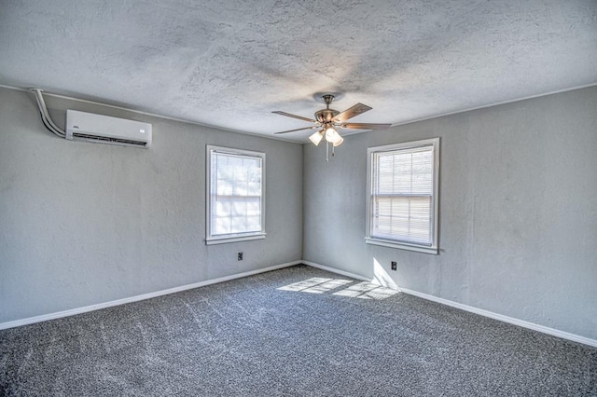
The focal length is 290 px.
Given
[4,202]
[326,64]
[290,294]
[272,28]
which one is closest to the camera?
[272,28]

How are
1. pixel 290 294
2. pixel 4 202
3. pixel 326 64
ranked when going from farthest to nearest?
pixel 290 294 → pixel 4 202 → pixel 326 64

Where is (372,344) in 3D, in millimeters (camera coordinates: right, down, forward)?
(680, 1339, 2682)

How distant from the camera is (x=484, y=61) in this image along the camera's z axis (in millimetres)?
2262

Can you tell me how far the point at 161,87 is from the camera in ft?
9.32

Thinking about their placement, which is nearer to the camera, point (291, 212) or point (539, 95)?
point (539, 95)

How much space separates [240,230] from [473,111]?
3640 millimetres

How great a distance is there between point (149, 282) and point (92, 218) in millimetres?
1060

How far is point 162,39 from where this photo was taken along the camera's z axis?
1.97 meters

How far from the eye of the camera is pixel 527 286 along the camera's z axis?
3.04 m

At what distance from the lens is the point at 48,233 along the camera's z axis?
10.2ft

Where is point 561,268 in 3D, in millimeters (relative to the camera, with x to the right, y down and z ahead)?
(2552, 685, 2842)

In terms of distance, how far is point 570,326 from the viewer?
9.14 feet

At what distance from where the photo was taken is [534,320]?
299cm

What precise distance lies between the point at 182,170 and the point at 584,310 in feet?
15.5

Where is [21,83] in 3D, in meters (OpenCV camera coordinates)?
(-2.63, -1.09, 2.78)

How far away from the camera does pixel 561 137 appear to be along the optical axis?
2.85 m

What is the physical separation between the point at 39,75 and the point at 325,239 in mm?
4263

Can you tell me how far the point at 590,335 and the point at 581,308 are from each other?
0.76 ft

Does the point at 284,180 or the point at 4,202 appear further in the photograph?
the point at 284,180

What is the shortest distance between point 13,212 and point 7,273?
61 cm

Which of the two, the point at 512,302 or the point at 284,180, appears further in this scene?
the point at 284,180

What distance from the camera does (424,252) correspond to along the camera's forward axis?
3.86 meters
